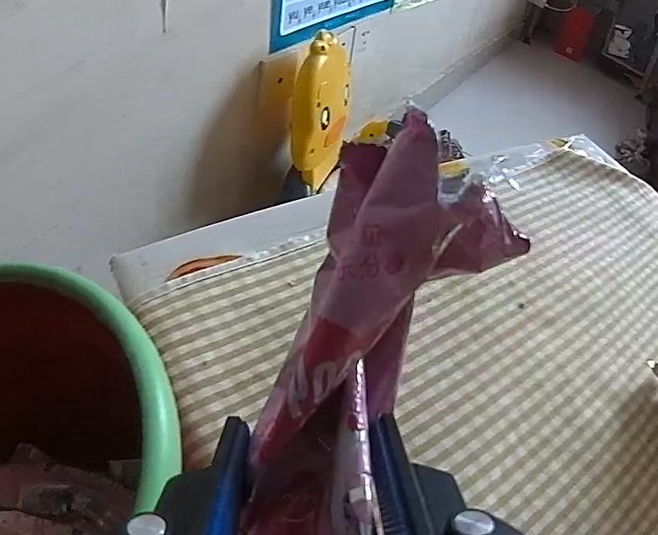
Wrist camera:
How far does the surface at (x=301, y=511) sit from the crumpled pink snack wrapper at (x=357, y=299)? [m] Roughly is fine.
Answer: Just about 0.05 metres.
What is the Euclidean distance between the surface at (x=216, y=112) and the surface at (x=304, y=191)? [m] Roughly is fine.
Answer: My estimate is 0.20 metres.
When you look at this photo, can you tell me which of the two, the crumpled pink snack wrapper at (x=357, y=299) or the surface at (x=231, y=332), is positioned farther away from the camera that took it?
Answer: That would be the surface at (x=231, y=332).
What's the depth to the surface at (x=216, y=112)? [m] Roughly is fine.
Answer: That's 0.64 metres.
